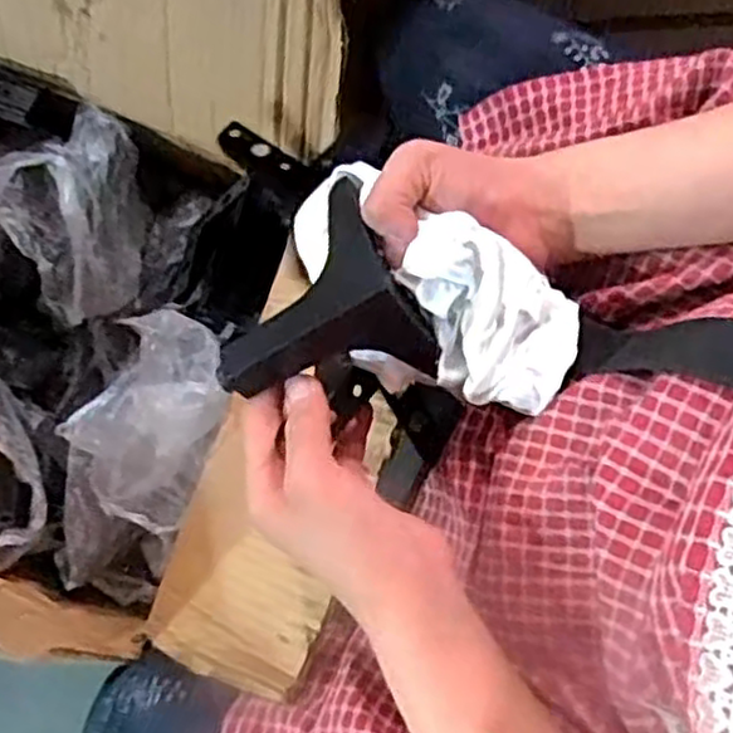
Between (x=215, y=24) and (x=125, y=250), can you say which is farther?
(x=125, y=250)

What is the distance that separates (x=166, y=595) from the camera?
0.590 metres

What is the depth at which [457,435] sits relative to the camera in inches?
18.68

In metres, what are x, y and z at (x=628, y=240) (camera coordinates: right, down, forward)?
(0.132, -0.064, 0.433)

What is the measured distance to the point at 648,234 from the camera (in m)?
0.430

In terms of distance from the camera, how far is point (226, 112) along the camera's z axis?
644 millimetres

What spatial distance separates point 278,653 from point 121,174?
1.359ft

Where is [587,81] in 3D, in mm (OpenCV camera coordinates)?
(133, -171, 513)

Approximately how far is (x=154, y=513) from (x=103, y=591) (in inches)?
3.69

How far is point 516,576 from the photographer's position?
408mm

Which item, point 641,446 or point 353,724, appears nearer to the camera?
point 641,446

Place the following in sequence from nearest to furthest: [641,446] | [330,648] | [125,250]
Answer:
[641,446] < [330,648] < [125,250]

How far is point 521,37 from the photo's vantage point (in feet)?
1.831

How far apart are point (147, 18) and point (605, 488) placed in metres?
0.473

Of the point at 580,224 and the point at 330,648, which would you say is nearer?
the point at 580,224

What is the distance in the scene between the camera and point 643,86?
48.6 cm

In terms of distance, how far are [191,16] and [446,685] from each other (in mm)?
477

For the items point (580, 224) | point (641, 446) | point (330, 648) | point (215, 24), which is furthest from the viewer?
point (215, 24)

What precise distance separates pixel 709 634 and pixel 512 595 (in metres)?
0.149

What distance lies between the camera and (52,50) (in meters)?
0.678

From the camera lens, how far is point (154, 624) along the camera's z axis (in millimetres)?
593

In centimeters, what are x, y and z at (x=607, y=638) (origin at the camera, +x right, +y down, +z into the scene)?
(9.8, 11.1, 35.0)

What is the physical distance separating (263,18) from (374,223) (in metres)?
0.229
